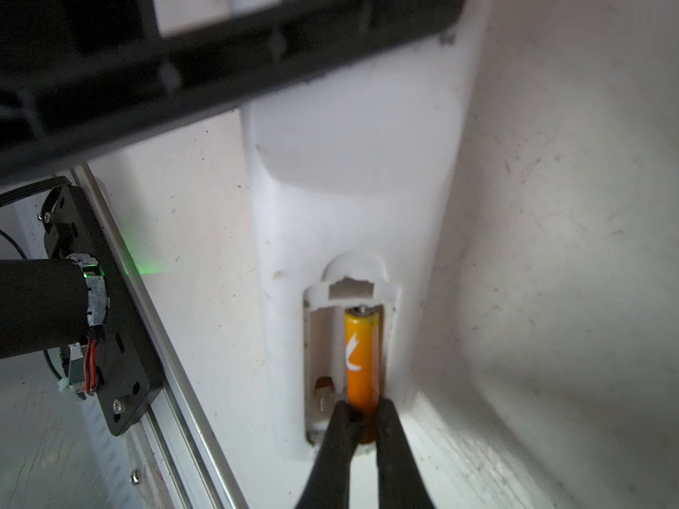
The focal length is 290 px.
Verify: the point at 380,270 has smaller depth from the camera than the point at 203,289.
yes
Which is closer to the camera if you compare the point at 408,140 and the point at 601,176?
The point at 408,140, by the look of it.
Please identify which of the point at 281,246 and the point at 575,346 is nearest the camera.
The point at 281,246, by the look of it.
